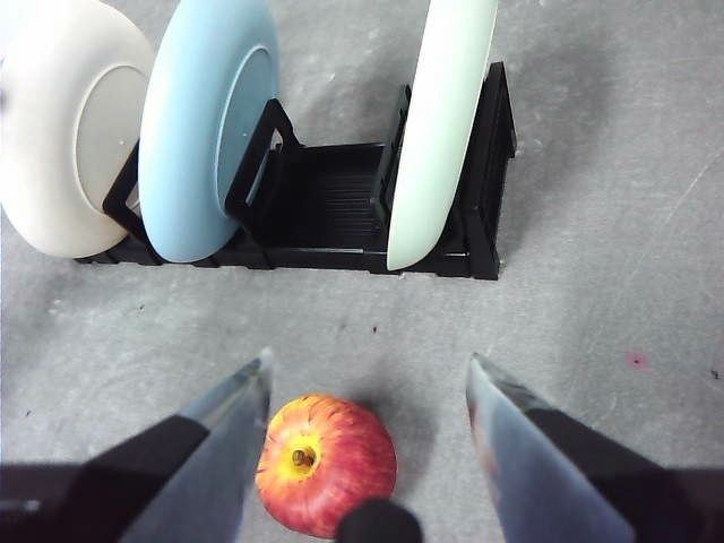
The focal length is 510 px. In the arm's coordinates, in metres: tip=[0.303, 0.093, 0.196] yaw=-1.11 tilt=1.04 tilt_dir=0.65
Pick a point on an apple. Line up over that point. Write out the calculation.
Apple: pixel (328, 460)
Going straight down, the gripper lands at: (470, 513)
Error right in the image ≈ -0.058 m
Error up in the image ≈ 0.014 m
Image right, in the arm's axes = (cos(yaw), sin(yaw)) = (cos(-1.11), sin(-1.11)) = (0.445, -0.896)
Image up, in the arm's axes = (-sin(yaw), cos(yaw)) = (0.896, 0.445)
Move = error right · image right + error up · image up = -0.058 · (0.445, -0.896) + 0.014 · (0.896, 0.445) = (-0.013, 0.058) m
New position = tip + move = (0.303, 0.093) + (-0.013, 0.058) = (0.290, 0.151) m
Distance to move = √((-0.013)² + 0.058²) = 0.059 m
Lined up already (within 0.02 m)? 0.059 ≥ 0.02, so no
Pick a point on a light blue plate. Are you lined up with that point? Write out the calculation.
Light blue plate: pixel (215, 78)
Going straight down, the gripper lands at: (470, 513)
Error right in the image ≈ -0.095 m
Error up in the image ≈ 0.195 m
Image right, in the arm's axes = (cos(yaw), sin(yaw)) = (cos(-1.11), sin(-1.11)) = (0.445, -0.896)
Image up, in the arm's axes = (-sin(yaw), cos(yaw)) = (0.896, 0.445)
Move = error right · image right + error up · image up = -0.095 · (0.445, -0.896) + 0.195 · (0.896, 0.445) = (0.132, 0.172) m
New position = tip + move = (0.303, 0.093) + (0.132, 0.172) = (0.435, 0.265) m
Distance to move = √(0.132² + 0.172²) = 0.217 m
Lined up (within 0.02 m)? 0.217 ≥ 0.02, so no
